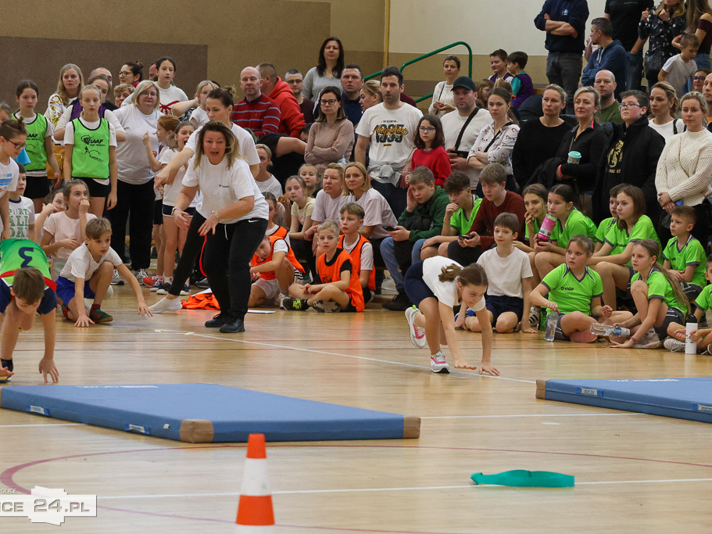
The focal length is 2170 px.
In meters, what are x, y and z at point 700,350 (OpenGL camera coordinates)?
(2.84, -0.69, -17.85)

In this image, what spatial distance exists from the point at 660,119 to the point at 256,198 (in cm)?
558

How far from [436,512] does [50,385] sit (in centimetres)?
443

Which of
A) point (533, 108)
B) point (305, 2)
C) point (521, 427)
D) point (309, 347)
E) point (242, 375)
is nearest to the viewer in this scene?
point (521, 427)

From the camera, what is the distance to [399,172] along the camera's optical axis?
24329mm

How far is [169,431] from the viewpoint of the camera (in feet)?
30.4

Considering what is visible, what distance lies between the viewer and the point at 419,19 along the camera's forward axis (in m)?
36.5

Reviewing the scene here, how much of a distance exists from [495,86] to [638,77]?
530cm

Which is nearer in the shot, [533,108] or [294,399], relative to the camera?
[294,399]

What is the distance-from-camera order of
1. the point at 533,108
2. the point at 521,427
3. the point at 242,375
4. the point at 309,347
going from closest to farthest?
the point at 521,427 < the point at 242,375 < the point at 309,347 < the point at 533,108

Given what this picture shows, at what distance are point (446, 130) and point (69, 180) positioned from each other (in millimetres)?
4989

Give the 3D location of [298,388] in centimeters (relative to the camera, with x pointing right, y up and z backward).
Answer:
(-33, -70, -1243)

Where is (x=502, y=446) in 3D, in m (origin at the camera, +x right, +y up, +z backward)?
(0.66, -0.80, -9.72)

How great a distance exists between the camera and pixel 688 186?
19320 mm

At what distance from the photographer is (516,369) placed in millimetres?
15003

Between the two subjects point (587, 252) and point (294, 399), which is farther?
point (587, 252)

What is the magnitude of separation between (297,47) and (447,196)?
46.9 feet

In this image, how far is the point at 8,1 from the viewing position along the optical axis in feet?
113

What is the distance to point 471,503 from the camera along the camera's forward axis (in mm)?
7548

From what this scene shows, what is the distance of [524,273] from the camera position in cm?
1989

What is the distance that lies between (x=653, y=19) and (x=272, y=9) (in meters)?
10.8

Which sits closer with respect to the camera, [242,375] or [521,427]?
[521,427]

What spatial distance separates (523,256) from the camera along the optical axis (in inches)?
786
